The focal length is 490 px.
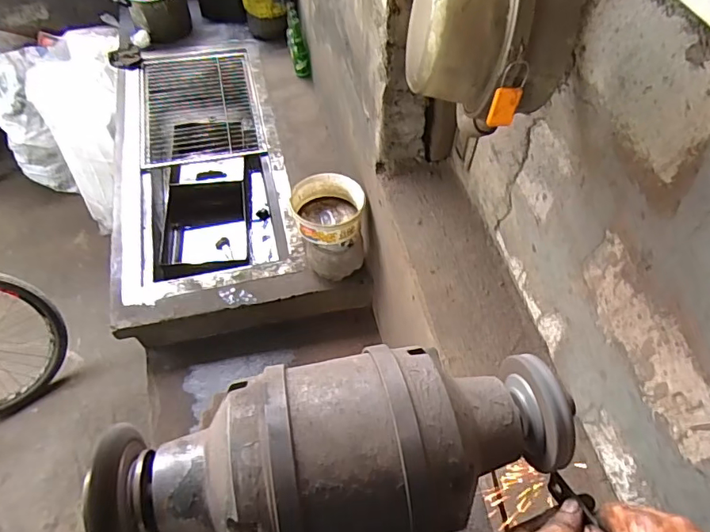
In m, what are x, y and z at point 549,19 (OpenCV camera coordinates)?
(0.192, -0.243, 0.485)

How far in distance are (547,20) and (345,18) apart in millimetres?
837

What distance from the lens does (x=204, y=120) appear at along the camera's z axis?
197.1 centimetres

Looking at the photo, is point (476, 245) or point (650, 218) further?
point (476, 245)

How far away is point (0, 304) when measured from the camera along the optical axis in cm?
223.8

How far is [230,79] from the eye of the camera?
202.0 cm

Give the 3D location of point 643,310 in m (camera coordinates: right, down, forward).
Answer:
(0.378, 0.059, 0.645)

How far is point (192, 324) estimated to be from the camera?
4.570 ft

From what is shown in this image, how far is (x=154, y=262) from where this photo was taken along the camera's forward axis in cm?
151.6

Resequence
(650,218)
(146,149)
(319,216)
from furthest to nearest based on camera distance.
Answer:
1. (146,149)
2. (319,216)
3. (650,218)

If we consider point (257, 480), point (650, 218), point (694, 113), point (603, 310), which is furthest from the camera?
point (603, 310)

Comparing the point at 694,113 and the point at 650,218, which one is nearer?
the point at 694,113

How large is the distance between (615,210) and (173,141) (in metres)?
1.684

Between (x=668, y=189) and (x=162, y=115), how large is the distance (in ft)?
6.022

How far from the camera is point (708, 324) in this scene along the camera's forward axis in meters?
0.548

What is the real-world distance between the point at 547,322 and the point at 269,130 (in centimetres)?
129.2

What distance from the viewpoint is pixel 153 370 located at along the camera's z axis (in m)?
1.409

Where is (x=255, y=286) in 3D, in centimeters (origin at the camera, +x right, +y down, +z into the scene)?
(-29.0, 6.1, 143.3)

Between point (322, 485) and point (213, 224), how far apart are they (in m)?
1.622

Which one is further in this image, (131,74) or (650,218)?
(131,74)

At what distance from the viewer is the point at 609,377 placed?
73.2cm

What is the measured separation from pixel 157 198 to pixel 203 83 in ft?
1.932

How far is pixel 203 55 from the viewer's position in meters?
2.057
